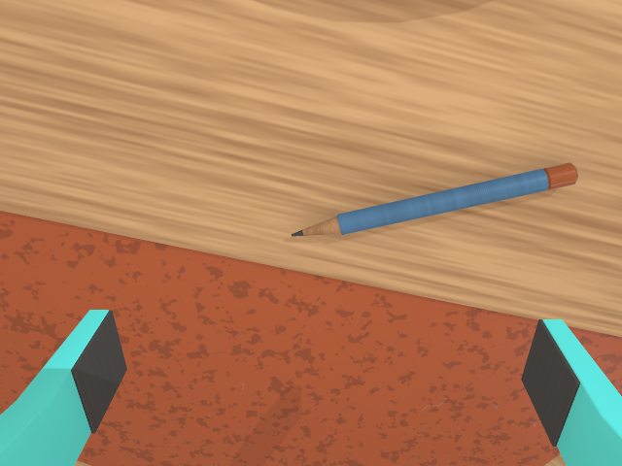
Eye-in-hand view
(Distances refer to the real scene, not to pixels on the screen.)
> Based on this photo, what's the distance between the spot at pixel (120, 282) and the spot at pixel (345, 151)? Roughly is fine.
4 inches
> Based on this photo, what's the distance between the spot at pixel (300, 36) and the pen at pixel (447, 201)? Roughly is fine.
3 inches
> Based on this photo, what's the distance between the spot at pixel (115, 252) and the spot at pixel (620, 236)? Roughly is fine.
8 inches
> Based on this photo, what's the distance between the spot at pixel (443, 62) and the spot at pixel (515, 357)? Roughly is fine.
6 inches
> How far off is the pen at pixel (447, 201) from whoever took this picture? Roughly is fine.
7 inches
> Is the gap between the camera and the spot at pixel (115, 252) smaller than 5 inches? (Y/N)
N
> What's the z-distance of the spot at pixel (120, 282) from the camera? Roughly is fine.
8 inches
